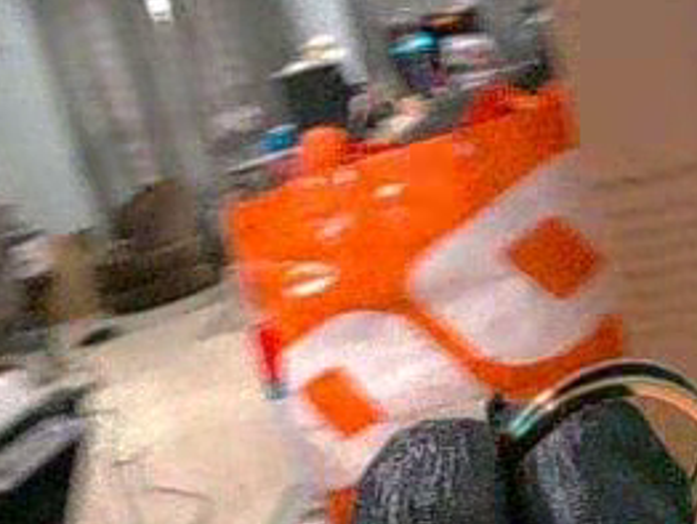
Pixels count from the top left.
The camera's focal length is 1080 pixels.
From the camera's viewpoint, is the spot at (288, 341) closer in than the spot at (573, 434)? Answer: no
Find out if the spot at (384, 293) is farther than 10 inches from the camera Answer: yes
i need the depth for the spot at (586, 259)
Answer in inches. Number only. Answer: 29.0
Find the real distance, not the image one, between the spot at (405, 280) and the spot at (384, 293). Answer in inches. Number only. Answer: 0.8
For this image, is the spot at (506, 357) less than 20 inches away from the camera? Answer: no
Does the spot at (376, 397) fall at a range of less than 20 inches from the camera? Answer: no
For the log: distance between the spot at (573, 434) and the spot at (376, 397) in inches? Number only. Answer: 28.1
